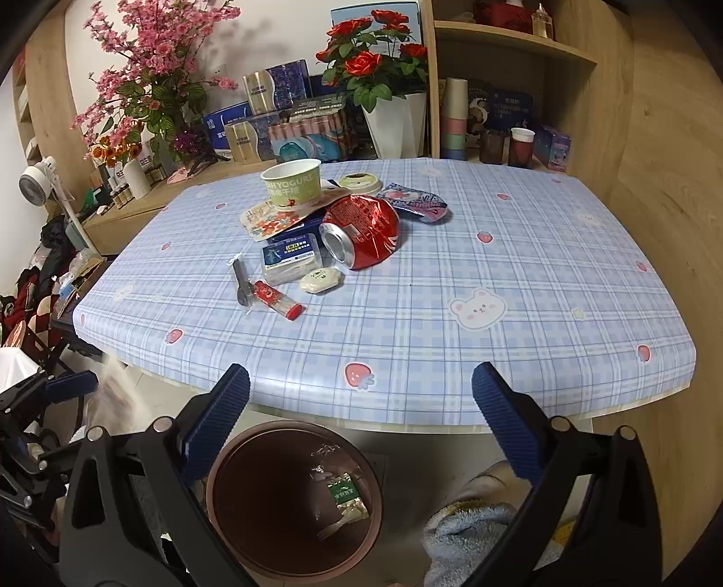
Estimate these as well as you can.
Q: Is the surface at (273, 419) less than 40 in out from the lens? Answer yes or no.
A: Yes.
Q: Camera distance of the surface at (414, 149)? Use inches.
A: Estimated at 25.7 in.
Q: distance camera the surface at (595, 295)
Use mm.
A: I'd say 281 mm.
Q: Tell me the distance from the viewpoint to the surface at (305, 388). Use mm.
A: It's 258 mm away.
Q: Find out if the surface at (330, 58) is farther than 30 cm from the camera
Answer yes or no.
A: Yes.
